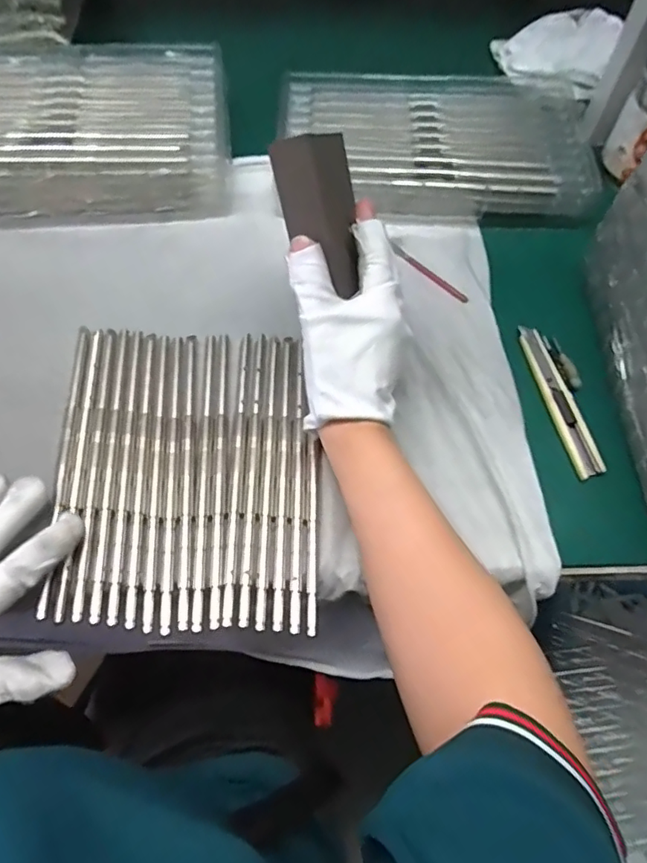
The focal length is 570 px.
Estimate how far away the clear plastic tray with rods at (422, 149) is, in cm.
53.6
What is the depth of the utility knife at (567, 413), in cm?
41.9
